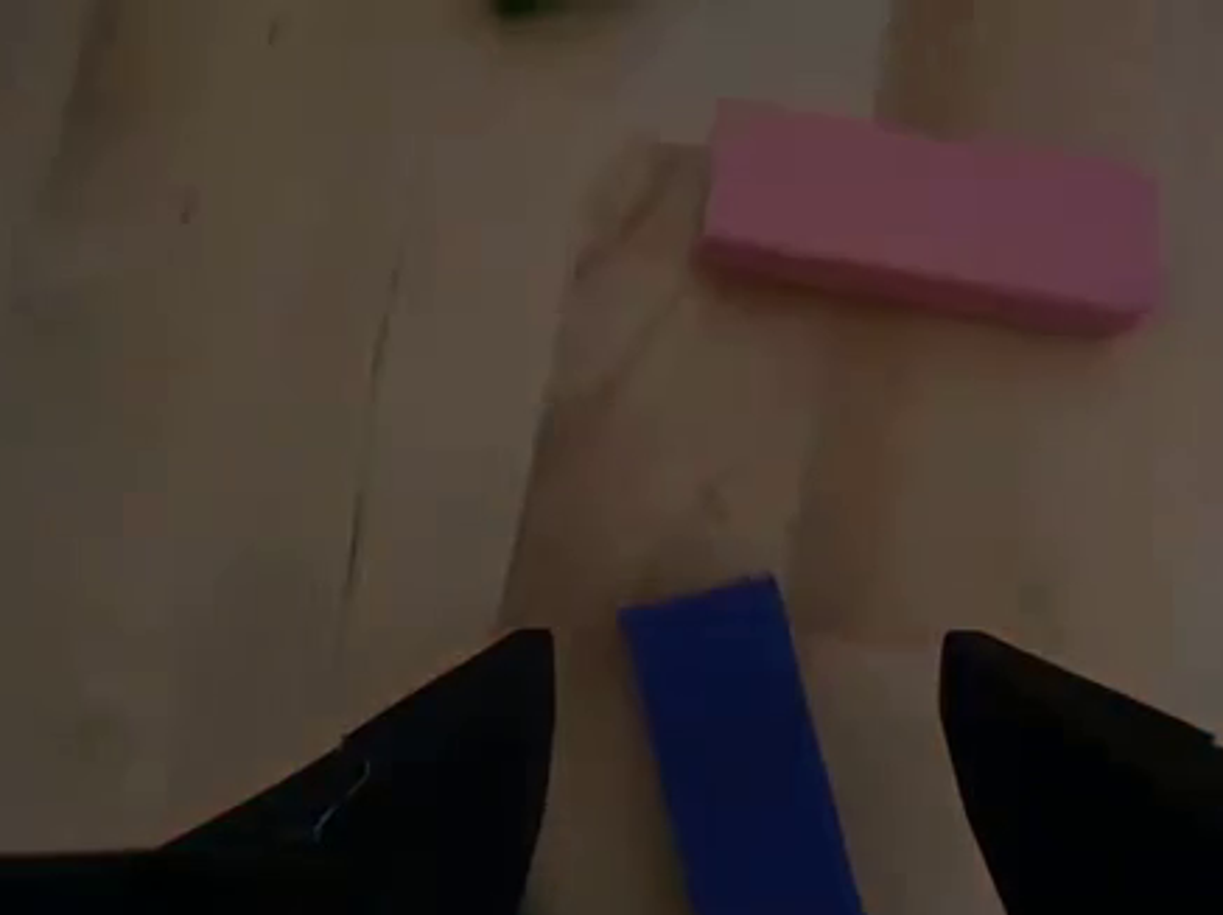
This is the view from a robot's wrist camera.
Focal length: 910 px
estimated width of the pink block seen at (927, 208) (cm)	3
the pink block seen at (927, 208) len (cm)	8
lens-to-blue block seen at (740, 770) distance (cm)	13
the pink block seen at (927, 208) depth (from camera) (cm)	15
